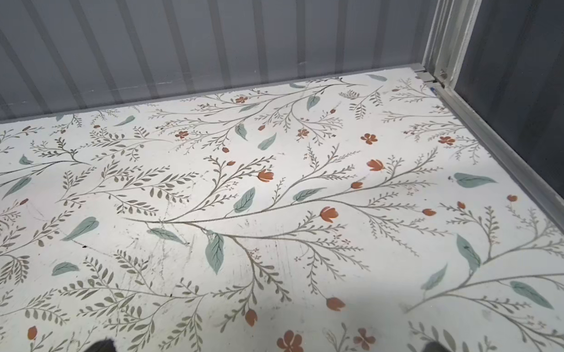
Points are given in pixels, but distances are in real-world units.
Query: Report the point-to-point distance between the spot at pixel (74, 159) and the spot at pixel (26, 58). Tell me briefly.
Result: Approximately 18.8 centimeters.
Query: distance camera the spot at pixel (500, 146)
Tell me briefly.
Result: Close to 36.8 centimeters.
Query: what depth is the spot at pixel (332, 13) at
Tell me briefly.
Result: Maybe 42.0 centimeters.
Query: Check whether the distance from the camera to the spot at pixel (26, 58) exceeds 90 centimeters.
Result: No.
